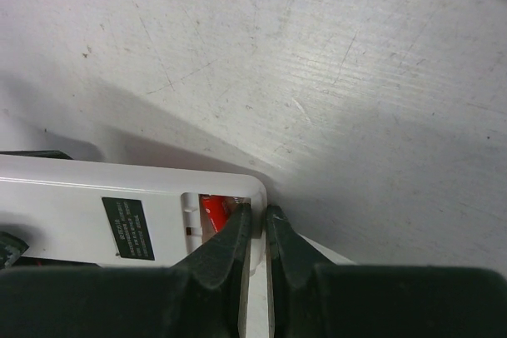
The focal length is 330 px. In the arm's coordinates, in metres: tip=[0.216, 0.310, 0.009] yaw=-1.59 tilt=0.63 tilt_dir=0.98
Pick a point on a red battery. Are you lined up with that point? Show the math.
Red battery: at (215, 206)
Going straight down, the gripper lands at: (263, 207)
Error right in the image ≈ -0.011 m
Error up in the image ≈ 0.010 m
Image right, in the arm's axes = (cos(yaw), sin(yaw)) = (cos(-1.59), sin(-1.59)) = (-0.019, -1.000)
Image up, in the arm's axes = (-sin(yaw), cos(yaw)) = (1.000, -0.019)
Move = error right × image right + error up × image up = -0.011 × (-0.019, -1.000) + 0.010 × (1.000, -0.019) = (0.010, 0.011) m
Target = tip + move = (0.216, 0.310) + (0.010, 0.011) = (0.226, 0.321) m
Length of the move = √(0.010² + 0.011²) = 0.015 m
Lined up (within 0.02 m)? 0.015 < 0.02, so yes
